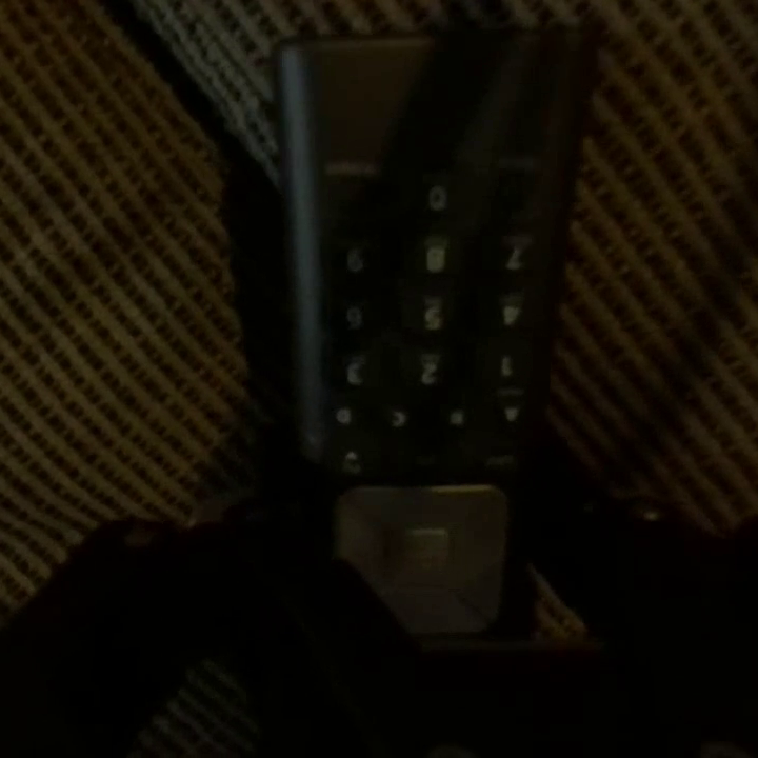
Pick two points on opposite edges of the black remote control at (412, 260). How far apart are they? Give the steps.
True size ≈ 4.4 cm
Edges: (291, 265), (562, 255)
Size in the image = √((562 − 291)² + (265 − 255)²) = 271 px
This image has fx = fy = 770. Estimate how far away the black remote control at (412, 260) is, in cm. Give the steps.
Distance = focal length × true size / size in the image = 770 × 4.4 / 271 = 12.5 cm
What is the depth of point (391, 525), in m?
0.143
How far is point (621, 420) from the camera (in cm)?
15.7
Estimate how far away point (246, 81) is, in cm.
14.8
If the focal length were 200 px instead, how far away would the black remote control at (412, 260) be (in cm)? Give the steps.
Distance = focal length × true size / size in the image = 200 × 4.4 / 271 = 3.2 cm
